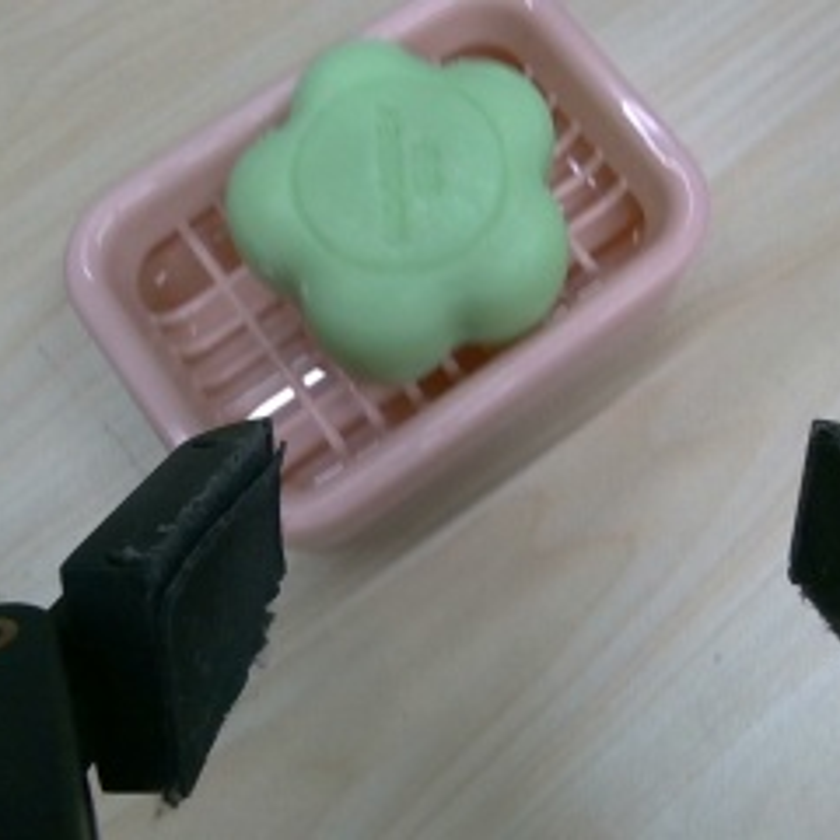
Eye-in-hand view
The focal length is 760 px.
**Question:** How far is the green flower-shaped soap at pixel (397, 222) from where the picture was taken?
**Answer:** Approximately 0.13 metres.

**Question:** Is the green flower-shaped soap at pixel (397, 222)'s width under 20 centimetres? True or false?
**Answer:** True.

